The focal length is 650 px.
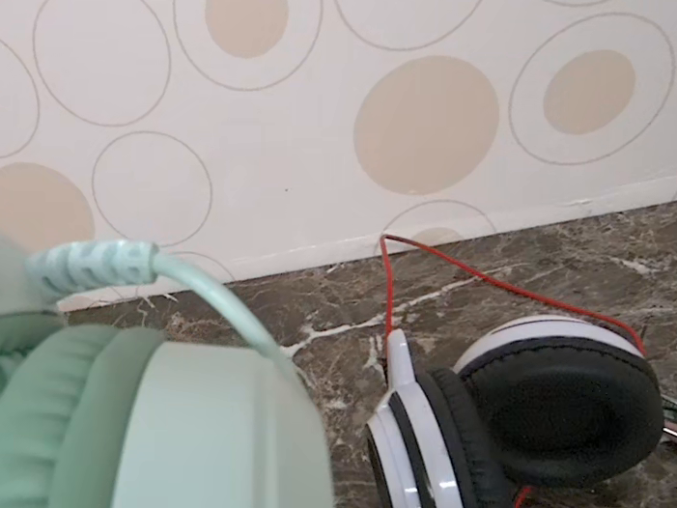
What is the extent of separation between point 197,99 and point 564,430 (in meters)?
0.33

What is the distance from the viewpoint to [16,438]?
7.2cm

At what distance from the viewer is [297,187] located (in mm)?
551

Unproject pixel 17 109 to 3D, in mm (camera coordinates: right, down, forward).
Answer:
(-258, -109, 492)

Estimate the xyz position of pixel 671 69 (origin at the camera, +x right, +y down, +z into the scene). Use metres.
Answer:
(0.217, -0.114, 0.520)

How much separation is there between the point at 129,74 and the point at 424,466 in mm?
344

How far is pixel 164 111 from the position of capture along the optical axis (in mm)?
505

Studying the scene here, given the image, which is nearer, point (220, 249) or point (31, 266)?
point (31, 266)

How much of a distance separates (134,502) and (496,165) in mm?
514

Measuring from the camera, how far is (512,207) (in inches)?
22.66

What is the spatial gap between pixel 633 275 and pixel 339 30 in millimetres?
263

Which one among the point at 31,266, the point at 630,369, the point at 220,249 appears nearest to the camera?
the point at 31,266

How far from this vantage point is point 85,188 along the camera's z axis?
535mm

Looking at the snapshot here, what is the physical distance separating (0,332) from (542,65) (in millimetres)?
473

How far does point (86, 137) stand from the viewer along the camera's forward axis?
51.0cm

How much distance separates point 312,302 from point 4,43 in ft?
1.00

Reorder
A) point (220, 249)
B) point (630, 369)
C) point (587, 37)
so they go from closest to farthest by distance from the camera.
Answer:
1. point (630, 369)
2. point (587, 37)
3. point (220, 249)

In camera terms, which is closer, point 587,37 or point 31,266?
point 31,266

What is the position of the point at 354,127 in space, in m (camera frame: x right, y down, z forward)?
(0.006, -0.089, 0.527)

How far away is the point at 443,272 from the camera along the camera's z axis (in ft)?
1.80

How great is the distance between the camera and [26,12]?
17.78 inches

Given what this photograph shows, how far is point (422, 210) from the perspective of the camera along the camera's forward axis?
0.57 meters
